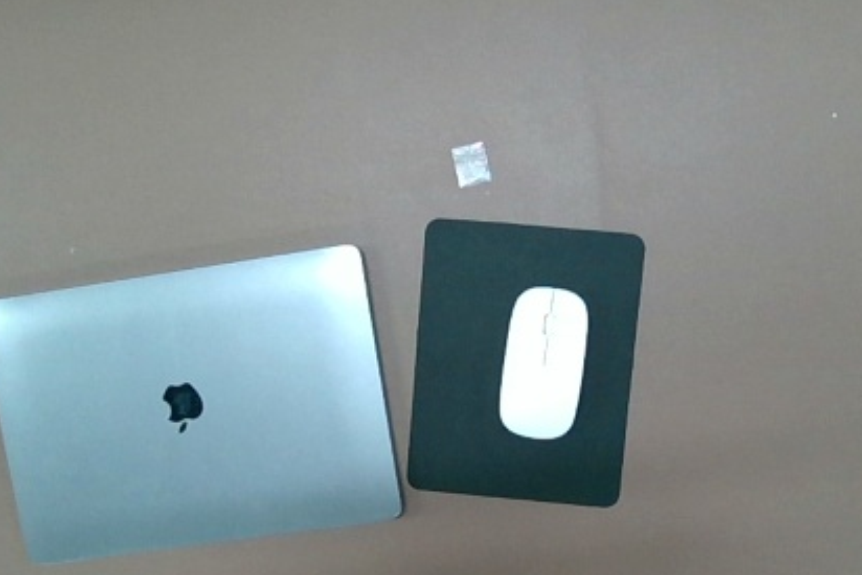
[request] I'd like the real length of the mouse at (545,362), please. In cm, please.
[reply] Around 11.2 centimeters, longest side.
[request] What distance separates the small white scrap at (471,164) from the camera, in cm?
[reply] The small white scrap at (471,164) sits about 59.4 centimeters away.
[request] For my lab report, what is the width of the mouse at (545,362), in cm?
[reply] Maybe 5.8 centimeters.
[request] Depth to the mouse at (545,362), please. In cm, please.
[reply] Depth: 60.7 centimeters.
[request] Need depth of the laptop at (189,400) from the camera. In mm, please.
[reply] That's 603 millimeters.
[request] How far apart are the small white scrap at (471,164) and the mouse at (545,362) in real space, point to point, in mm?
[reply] Straight line: 156 millimeters.
